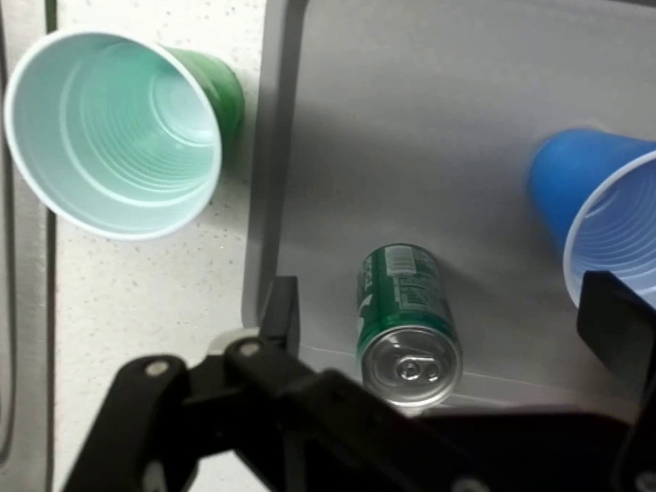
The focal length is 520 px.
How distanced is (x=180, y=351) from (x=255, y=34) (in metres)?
0.24

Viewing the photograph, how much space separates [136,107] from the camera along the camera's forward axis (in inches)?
12.32

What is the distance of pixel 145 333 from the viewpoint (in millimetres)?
409

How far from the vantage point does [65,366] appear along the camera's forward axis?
42.9 cm

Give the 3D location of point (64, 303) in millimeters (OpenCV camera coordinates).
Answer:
(-200, 43, 404)

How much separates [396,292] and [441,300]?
0.03 metres

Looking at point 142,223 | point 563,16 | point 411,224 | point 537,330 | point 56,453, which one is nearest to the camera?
point 142,223

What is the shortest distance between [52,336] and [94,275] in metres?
0.07

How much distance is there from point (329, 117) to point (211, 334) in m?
0.19

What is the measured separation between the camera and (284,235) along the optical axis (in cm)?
36.2

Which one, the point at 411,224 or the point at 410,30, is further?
the point at 411,224

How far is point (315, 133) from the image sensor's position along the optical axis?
0.33 metres

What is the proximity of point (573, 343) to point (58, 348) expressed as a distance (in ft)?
1.30

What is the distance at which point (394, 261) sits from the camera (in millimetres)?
327

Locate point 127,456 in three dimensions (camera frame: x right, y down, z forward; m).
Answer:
(-0.031, 0.033, 0.084)

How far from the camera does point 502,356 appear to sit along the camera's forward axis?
1.272ft

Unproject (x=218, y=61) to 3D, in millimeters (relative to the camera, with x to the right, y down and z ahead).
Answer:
(-64, -109, 308)

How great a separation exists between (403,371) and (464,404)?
14.4cm

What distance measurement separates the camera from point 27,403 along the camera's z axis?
1.467 feet

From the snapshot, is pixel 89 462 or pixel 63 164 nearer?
pixel 89 462

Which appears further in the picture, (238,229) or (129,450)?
(238,229)

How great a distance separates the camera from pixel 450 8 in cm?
29.4

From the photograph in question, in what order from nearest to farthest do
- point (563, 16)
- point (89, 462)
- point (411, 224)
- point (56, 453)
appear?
point (89, 462) < point (563, 16) < point (411, 224) < point (56, 453)
